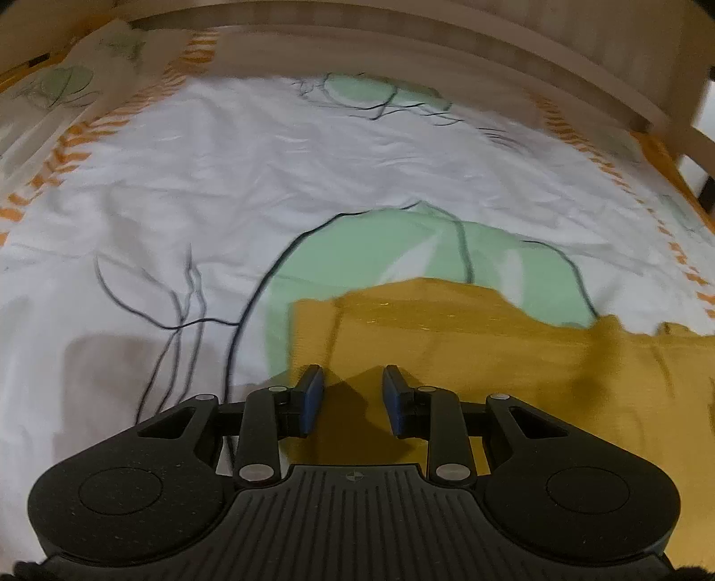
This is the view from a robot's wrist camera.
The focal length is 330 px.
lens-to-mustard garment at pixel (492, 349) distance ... 16 cm
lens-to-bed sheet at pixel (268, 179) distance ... 25 cm
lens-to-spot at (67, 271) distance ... 15 cm
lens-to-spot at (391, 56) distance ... 60 cm
